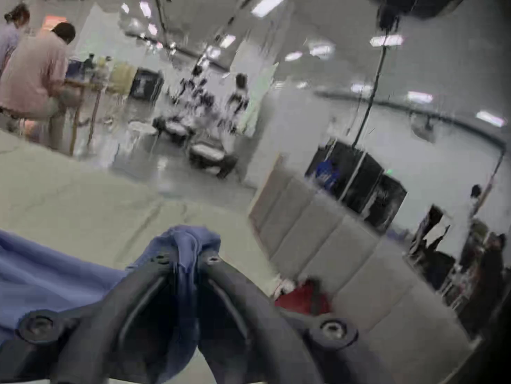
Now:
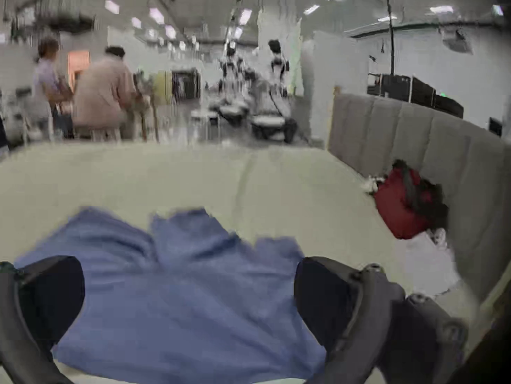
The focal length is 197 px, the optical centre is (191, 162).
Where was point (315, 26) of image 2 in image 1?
[290, 73]
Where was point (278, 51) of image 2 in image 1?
[242, 87]
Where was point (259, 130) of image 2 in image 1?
[197, 158]
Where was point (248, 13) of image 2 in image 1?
[231, 38]
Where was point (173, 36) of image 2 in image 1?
[154, 33]
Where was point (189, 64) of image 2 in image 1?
[159, 66]
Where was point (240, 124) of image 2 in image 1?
[181, 144]
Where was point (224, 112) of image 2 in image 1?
[169, 129]
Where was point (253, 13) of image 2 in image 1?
[236, 40]
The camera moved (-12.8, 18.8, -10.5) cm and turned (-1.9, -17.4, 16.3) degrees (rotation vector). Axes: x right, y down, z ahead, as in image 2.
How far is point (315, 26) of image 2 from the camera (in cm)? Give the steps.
Match in image 1: (290, 73)
Lens distortion: too large to triangulate
Depth ≈ 490.2 cm
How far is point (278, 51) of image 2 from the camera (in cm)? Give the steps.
Match in image 1: (242, 87)
Lens distortion: too large to triangulate
Depth ≈ 247.8 cm
